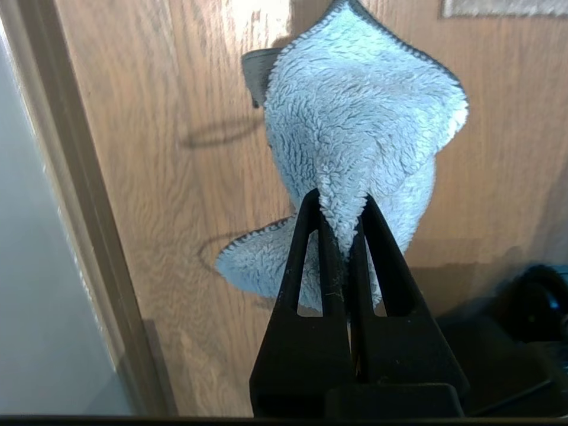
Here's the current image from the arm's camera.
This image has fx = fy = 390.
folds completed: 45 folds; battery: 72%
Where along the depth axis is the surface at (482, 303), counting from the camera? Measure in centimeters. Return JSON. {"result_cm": 56.4}
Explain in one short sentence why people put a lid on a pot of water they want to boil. A lid traps heat so the water boils faster.
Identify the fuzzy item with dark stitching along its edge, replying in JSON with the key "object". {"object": "cloth"}
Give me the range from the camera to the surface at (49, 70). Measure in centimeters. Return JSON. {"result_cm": 39.8}
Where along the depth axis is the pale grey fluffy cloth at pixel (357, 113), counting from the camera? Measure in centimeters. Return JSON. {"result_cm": 11.8}
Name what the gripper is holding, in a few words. a fluffy pale cloth
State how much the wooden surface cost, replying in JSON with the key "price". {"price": "can't tell from the photo"}
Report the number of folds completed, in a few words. 45 folds
